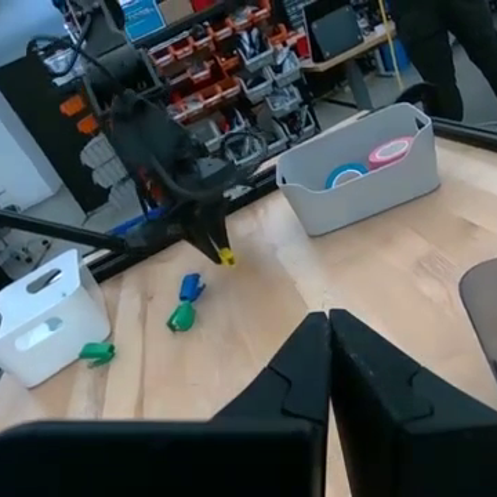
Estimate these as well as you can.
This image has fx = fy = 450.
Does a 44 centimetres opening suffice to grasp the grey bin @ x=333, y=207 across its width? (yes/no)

yes

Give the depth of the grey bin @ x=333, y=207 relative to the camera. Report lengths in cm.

around 54.1 centimetres

